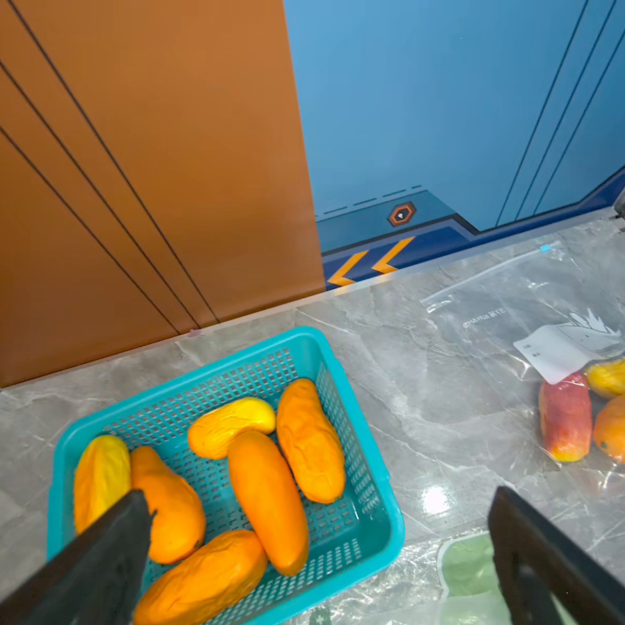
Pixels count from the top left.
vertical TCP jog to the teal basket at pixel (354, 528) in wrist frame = Down: 33.3 centimeters.
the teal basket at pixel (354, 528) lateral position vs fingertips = Right: 4.1 centimeters.
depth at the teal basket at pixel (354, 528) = 43.1 centimeters.
